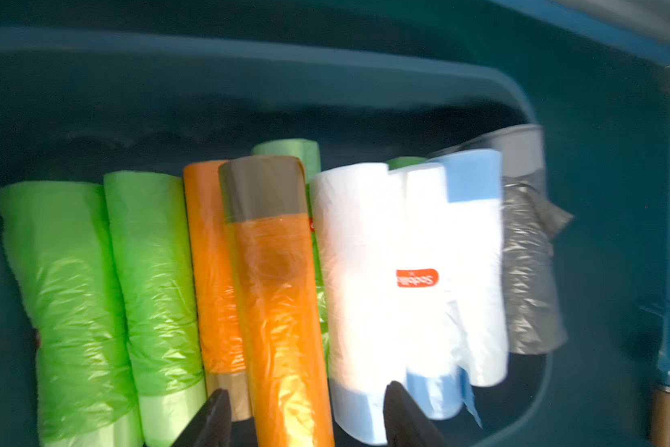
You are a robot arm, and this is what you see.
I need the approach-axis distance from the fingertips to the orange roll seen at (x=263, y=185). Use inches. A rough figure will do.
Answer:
Roughly 2 inches
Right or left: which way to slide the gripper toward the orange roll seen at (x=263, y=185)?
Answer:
Left
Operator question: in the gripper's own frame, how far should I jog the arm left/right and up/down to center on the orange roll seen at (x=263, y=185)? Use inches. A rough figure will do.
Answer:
1 inch left, 2 inches up
